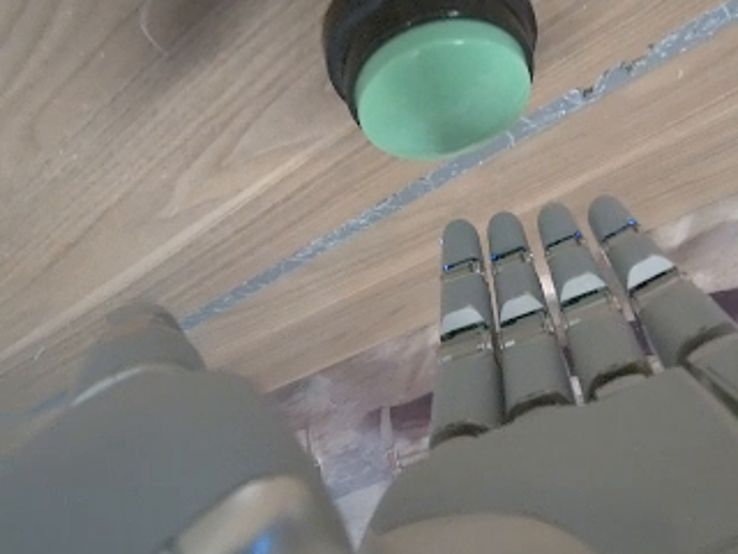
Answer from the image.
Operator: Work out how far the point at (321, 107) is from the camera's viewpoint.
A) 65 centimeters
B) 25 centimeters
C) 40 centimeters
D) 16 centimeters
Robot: B
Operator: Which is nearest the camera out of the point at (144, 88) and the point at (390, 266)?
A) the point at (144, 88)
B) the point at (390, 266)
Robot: A
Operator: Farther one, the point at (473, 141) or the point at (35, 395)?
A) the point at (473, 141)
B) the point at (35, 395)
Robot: B
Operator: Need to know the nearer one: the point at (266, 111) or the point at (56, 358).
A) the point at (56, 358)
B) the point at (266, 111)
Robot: B
